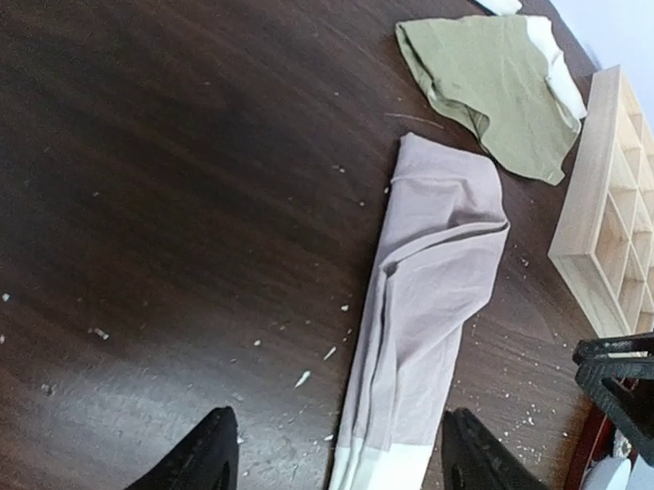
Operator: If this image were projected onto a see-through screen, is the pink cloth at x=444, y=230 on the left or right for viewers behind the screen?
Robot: left
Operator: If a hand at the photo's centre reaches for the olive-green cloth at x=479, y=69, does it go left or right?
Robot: right
